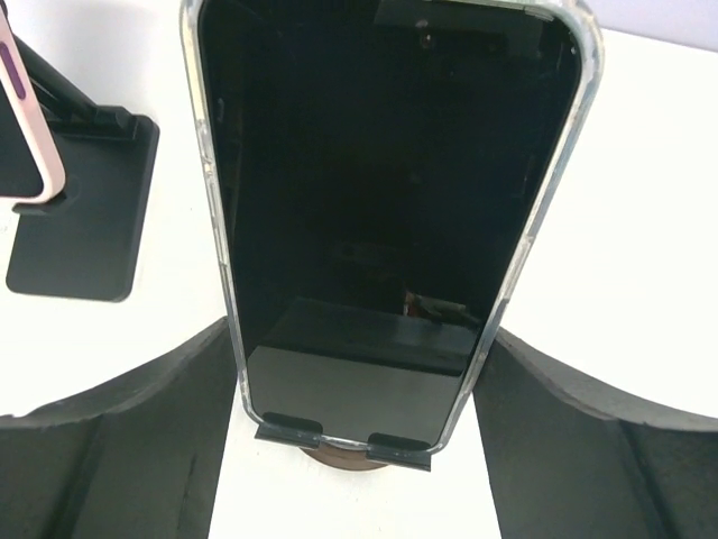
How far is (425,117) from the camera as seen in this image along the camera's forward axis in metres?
0.07

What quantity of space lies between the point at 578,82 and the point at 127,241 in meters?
0.25

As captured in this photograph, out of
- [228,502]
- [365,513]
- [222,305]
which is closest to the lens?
[228,502]

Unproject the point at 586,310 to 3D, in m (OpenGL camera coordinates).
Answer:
(0.127, -0.020, -0.245)

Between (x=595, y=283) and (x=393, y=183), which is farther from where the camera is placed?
(x=595, y=283)

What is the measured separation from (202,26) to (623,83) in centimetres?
29.3

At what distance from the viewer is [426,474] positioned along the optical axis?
0.756 ft

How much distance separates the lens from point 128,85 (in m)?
0.28

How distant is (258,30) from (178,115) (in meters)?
0.24

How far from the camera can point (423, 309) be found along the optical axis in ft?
0.31

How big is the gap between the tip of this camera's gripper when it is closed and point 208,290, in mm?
134

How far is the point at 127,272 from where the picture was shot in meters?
0.25

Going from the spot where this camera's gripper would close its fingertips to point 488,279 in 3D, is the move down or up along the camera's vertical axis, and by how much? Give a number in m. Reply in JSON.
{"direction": "up", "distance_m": 0.017}

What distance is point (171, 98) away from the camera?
275 millimetres

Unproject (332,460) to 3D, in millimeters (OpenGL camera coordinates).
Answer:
(-15, -97, -228)

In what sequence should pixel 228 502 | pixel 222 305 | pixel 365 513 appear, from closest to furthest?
pixel 228 502 < pixel 365 513 < pixel 222 305

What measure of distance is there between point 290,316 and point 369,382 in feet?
0.09

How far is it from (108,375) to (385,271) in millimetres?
220

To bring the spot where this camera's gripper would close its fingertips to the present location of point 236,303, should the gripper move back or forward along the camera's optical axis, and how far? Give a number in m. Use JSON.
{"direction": "back", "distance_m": 0.047}

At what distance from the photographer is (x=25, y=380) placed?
24.4 centimetres

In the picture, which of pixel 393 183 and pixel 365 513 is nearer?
pixel 393 183

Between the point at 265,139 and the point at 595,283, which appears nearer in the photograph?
the point at 265,139

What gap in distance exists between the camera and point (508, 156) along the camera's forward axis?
0.07m

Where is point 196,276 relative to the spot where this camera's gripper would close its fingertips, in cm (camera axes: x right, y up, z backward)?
(-9.3, 1.7, -10.4)

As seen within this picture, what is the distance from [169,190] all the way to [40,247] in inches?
3.11

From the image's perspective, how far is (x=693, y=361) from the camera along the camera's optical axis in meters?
0.24

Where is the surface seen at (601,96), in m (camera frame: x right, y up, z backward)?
(0.151, 0.112, -0.271)
